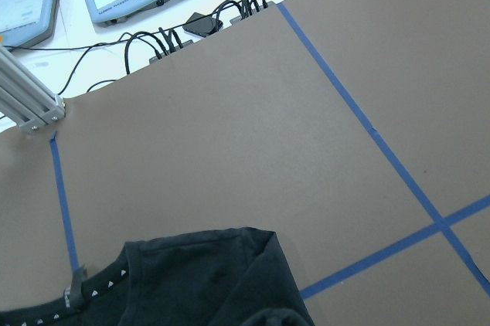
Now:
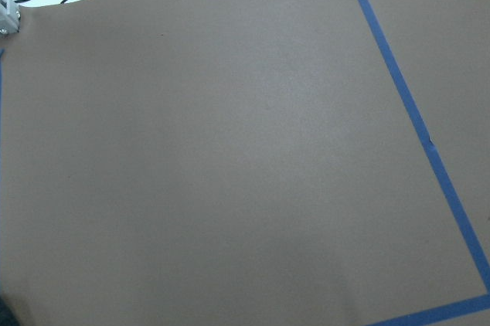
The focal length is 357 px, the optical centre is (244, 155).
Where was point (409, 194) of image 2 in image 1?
[365, 167]
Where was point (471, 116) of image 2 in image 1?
[399, 105]
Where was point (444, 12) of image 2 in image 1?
[366, 39]
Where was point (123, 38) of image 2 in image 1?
[141, 105]
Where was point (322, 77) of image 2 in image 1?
[289, 101]
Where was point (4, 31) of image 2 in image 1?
[55, 118]
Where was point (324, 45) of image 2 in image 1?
[286, 80]
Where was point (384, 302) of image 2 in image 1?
[362, 244]
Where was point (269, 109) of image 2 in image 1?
[255, 131]
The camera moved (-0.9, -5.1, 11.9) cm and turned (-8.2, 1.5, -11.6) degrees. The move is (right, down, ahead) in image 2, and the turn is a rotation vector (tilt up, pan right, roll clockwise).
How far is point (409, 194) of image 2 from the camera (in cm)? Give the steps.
In image 1: (365, 167)
Lens distortion: small
Corrected for the turn = (365, 167) rotated by (8.2, -1.5, 11.6) degrees = (355, 139)
Parallax in y = 139 - 194 = -55 px
Pixels from centre = 139 - 155 = -16 px
Depth = (focal length * move down - pixels from centre * move ahead) / parallax = (357 * (-5.1) - (-16) * 11.9) / (-55) = (-1820.7 - (-190.4)) / (-55) = -1630.3 / (-55) = 29.6 cm
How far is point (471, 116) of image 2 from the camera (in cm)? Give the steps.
In image 1: (399, 105)
Lens distortion: small
Corrected for the turn = (399, 105) rotated by (8.2, -1.5, 11.6) degrees = (404, 85)
Parallax in x = 404 - 471 = -67 px
Pixels from centre = 404 - 244 = 160 px
Depth = (focal length * move right - pixels from centre * move ahead) / parallax = (357 * (-0.9) - 160 * 11.9) / (-67) = (-321.3 - 1904) / (-67) = -2225.3 / (-67) = 33.2 cm
